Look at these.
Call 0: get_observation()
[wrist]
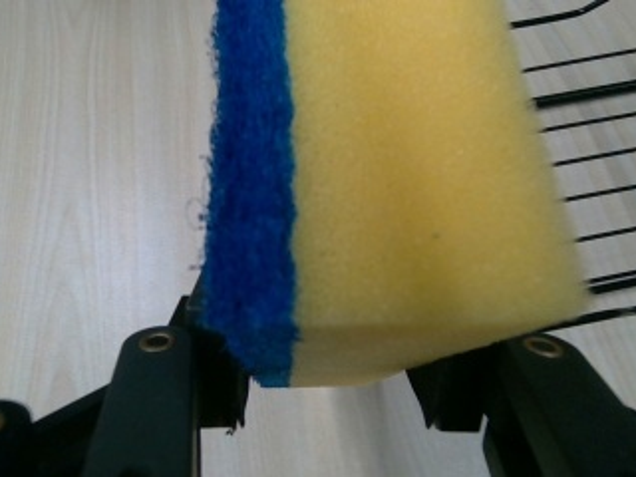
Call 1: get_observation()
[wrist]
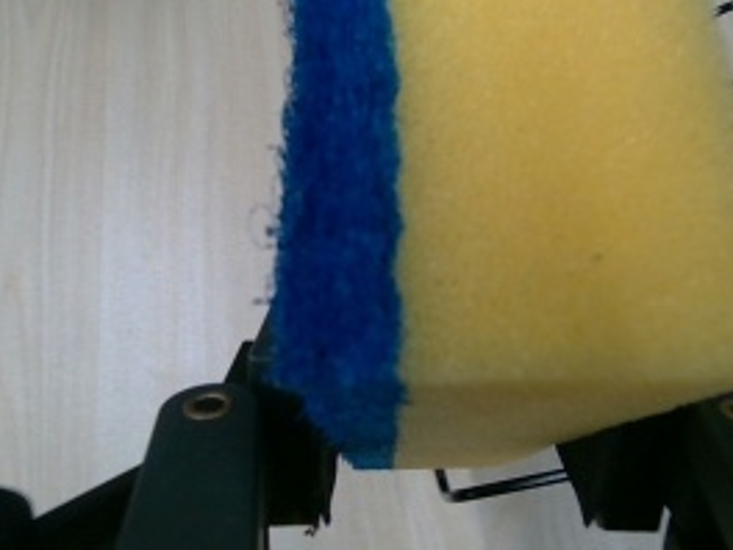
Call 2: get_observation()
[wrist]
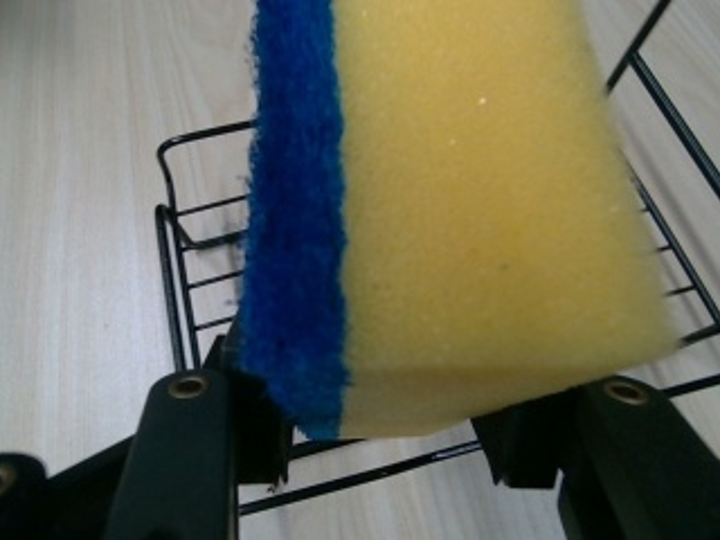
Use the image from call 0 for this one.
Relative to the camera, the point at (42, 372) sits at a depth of 18.9 cm.
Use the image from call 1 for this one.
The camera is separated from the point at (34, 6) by 30.3 cm.
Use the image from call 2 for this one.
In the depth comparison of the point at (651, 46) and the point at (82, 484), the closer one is the point at (82, 484).
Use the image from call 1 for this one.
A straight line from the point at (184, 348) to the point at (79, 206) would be 8.2 cm long.
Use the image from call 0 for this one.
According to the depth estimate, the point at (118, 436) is 5.0 cm from the camera.
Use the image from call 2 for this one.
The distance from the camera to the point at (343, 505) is 19.5 cm.
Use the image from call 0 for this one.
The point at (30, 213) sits 22.0 cm from the camera.
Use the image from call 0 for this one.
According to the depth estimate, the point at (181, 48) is 26.8 cm from the camera.
